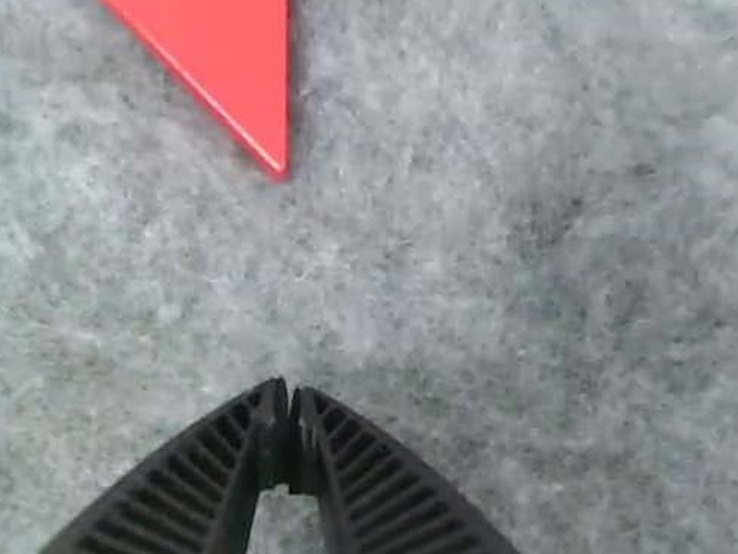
distance from camera to pixel column 621, row 126:
5.9 inches
pixel column 584, row 254 to the red triangle located at column 206, row 11 straight line:
3.6 inches
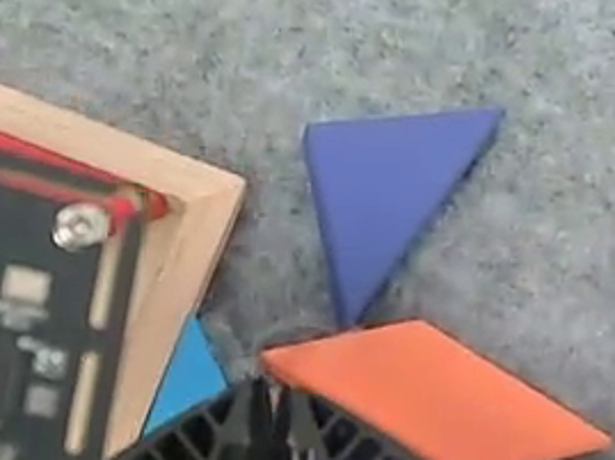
distance from camera to the orange parallelogram located at column 440, row 397:
8.5 inches
pixel column 586, row 392 to the purple triangle located at column 385, row 188 straight line:
2.5 inches
